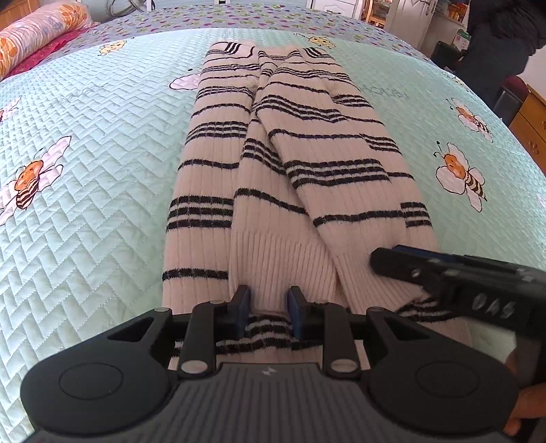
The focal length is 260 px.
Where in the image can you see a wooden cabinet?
(532, 123)

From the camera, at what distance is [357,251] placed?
0.547ft

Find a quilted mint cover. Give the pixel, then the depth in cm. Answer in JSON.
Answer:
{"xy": [102, 170], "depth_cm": 21.7}

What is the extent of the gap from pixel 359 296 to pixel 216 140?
0.17m

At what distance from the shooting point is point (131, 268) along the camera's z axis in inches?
6.54

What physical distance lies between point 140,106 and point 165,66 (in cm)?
15.8

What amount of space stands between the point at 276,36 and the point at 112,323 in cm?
71.8

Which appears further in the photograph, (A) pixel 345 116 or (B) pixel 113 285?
(A) pixel 345 116

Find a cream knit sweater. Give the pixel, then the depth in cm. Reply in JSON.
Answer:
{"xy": [273, 153], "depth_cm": 20.9}

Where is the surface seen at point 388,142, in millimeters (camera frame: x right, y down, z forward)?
(135, -100, 250)

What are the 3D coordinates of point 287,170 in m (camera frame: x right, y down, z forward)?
(0.015, -0.047, 0.194)

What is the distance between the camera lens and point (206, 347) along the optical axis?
7.0cm

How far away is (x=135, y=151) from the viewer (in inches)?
9.23

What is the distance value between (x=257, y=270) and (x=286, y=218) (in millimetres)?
45

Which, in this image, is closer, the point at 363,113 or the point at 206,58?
the point at 363,113

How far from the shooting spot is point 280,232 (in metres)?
0.17

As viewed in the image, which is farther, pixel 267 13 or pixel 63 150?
pixel 267 13

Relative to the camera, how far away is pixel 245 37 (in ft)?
1.66

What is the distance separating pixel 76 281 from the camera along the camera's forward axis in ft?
0.50

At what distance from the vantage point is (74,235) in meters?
0.17
